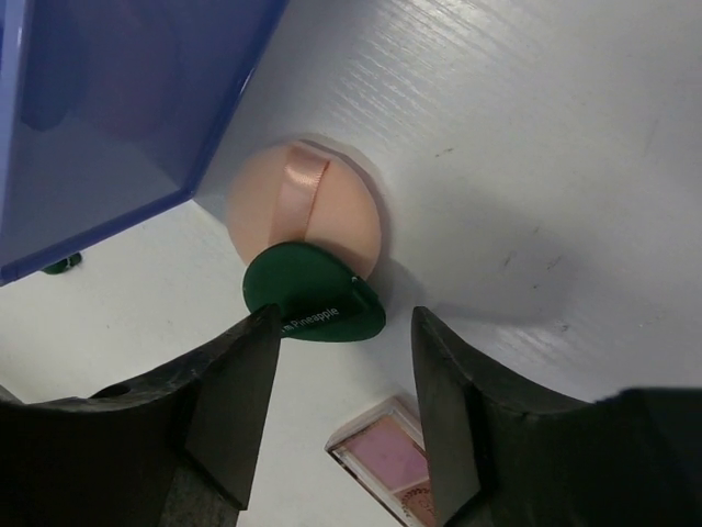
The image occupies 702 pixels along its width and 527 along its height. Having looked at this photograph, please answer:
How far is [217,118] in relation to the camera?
0.145m

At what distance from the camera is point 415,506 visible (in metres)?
0.189

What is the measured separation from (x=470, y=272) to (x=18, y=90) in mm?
121

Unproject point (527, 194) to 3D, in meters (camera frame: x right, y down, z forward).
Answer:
(0.048, -0.019, 0.123)

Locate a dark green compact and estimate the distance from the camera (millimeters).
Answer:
(313, 294), 141 millimeters

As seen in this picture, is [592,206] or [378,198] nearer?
[592,206]

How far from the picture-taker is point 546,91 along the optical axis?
4.35 inches

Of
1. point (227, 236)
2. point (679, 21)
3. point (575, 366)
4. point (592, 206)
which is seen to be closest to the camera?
point (679, 21)

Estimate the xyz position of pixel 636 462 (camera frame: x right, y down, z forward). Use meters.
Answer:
(0.021, 0.015, 0.032)

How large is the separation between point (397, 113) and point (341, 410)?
129 mm

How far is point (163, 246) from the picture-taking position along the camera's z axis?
19.2 cm

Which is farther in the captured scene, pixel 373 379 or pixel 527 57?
pixel 373 379

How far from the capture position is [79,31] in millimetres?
79

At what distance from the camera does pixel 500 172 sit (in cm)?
12.3

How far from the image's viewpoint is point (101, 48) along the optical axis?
0.086m

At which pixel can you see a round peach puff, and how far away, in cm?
[302, 202], 14.0 cm

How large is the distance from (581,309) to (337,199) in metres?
0.083

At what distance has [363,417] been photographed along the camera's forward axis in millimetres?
186

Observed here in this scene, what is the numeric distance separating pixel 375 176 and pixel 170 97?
2.48 inches
